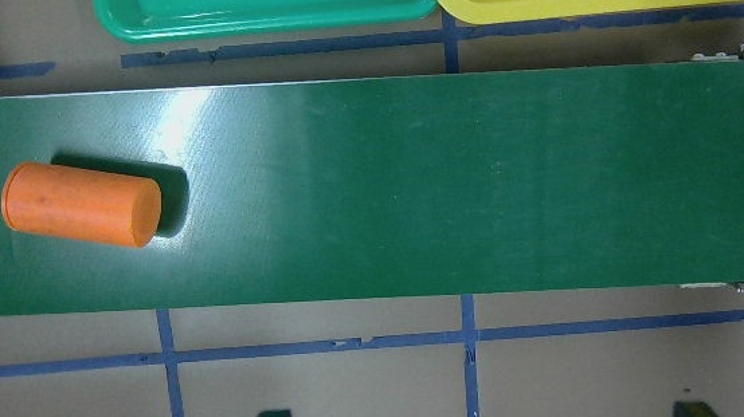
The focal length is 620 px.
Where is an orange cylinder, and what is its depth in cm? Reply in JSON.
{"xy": [49, 199], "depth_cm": 39.6}
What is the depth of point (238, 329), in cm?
50.7
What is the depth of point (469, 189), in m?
0.416
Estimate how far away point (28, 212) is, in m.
0.397
